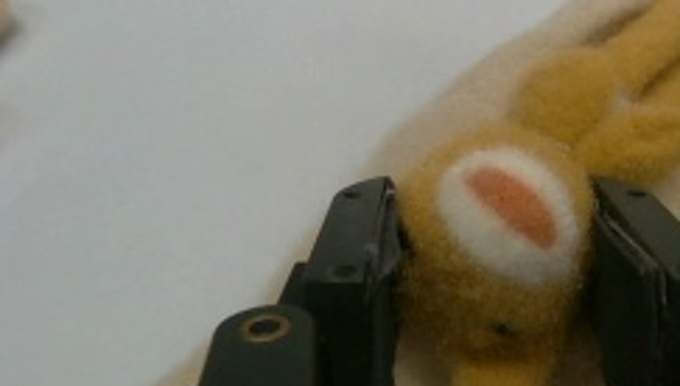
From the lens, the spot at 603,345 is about 8.5 cm away.
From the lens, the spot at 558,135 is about 10.9 cm away.
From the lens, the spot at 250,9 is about 19.9 cm away.
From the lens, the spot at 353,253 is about 8.0 cm away.
